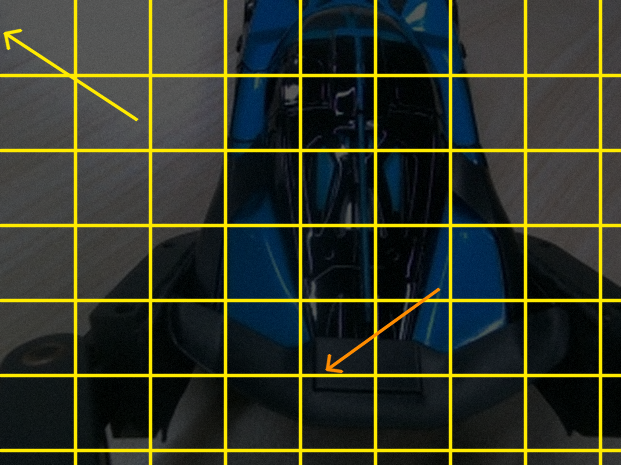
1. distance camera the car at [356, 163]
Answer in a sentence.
The estimated depth of the car at [356, 163] from the camera is 7.6 cm.
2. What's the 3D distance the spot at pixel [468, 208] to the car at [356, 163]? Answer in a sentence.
From the spot at pixel [468, 208] to the car at [356, 163] it is 2.2 cm.
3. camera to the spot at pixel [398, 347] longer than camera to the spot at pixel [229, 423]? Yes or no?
No
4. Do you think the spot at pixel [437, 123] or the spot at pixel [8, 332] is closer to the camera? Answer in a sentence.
Measured from the camera, the closer of the spot at pixel [437, 123] and the spot at pixel [8, 332] is the spot at pixel [437, 123].
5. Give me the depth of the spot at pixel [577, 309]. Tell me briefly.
The depth of the spot at pixel [577, 309] is 6.5 cm.
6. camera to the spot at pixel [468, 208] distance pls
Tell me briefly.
The depth of the spot at pixel [468, 208] is 7.7 cm.
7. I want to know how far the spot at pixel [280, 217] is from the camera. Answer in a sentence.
The estimated depth of the spot at pixel [280, 217] from the camera is 7.6 cm.
